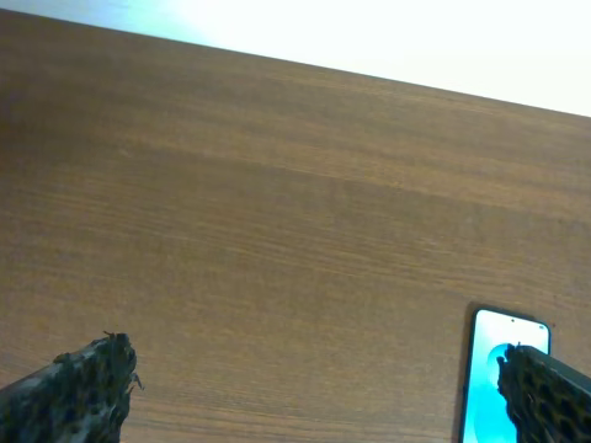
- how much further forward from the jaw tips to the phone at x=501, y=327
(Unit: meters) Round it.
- 0.23 m.
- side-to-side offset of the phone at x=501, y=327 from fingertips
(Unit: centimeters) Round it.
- Right 17 cm.
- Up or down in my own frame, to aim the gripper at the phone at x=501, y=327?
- Down.
